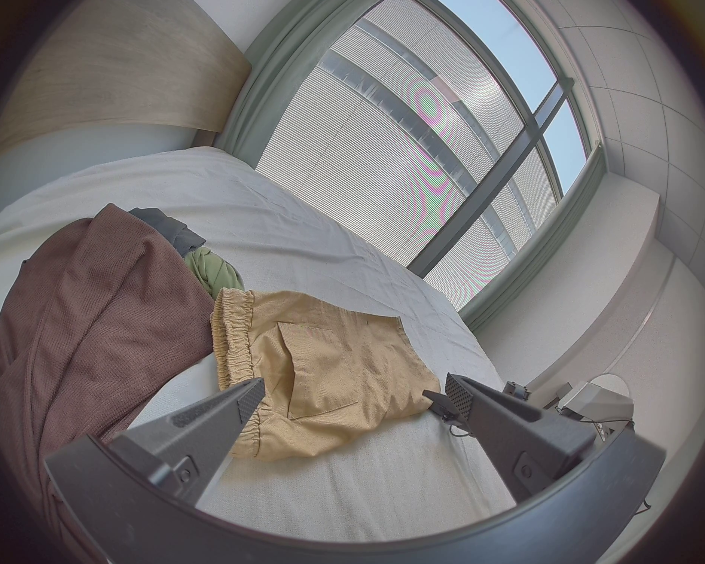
In this picture, how far from the camera is the spot at column 280, row 395, in millimeters?

186 millimeters

So how far away from us is the spot at column 526, row 239 in this picture, in millimeters?

1458 millimeters

Depth of the spot at column 373, row 259 from the viewer, in millimeters?

945 millimeters

Camera distance of the spot at column 511, row 190, in millimeters?

1184 millimeters

Could you estimate how far the spot at column 377, row 271 is from the camera, in millimeters?

844 millimeters

Tell me: the spot at column 460, row 260 or the spot at column 445, row 186, which is nearer the camera?

the spot at column 445, row 186

